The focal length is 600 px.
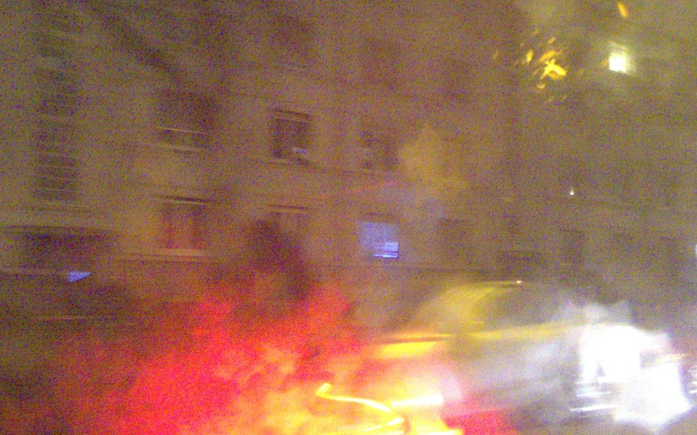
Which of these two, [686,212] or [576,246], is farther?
[686,212]

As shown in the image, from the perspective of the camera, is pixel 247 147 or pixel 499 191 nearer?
pixel 247 147

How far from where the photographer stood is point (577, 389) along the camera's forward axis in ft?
21.7

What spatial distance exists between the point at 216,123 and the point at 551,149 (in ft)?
66.2

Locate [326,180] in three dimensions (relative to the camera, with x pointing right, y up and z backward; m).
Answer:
(-0.74, 1.18, -20.59)

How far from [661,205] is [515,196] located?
32.4ft

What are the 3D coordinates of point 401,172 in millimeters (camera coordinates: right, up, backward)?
(1913, 1547, -22214)

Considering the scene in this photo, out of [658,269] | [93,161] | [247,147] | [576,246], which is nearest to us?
[93,161]

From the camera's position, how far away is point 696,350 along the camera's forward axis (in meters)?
8.50

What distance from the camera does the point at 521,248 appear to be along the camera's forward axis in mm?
25760

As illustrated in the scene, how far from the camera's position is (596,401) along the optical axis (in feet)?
22.7

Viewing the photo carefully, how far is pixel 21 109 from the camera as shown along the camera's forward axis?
52.6 feet

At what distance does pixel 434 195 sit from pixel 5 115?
14281 mm

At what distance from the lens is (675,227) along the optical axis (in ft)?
103

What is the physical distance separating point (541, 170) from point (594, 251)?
486 centimetres

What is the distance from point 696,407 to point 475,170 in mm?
17786

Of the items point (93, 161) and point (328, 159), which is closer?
point (93, 161)

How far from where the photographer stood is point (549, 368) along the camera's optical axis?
6.47m

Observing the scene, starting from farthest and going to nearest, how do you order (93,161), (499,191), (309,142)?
(499,191) → (309,142) → (93,161)

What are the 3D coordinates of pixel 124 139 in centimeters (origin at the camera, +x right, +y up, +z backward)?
(-635, 210, -1714)

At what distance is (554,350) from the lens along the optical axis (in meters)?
6.57

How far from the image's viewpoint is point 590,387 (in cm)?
679

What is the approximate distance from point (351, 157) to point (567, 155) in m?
11.7
